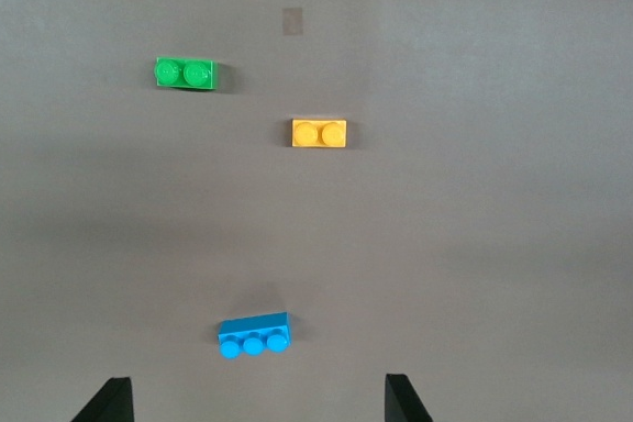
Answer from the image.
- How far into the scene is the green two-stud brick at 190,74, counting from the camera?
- about 46.3 centimeters
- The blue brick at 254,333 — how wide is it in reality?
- about 5.4 centimeters
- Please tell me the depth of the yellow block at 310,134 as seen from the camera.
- about 49.0 centimeters
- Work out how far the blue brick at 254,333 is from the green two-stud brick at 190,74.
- about 33.8 centimeters
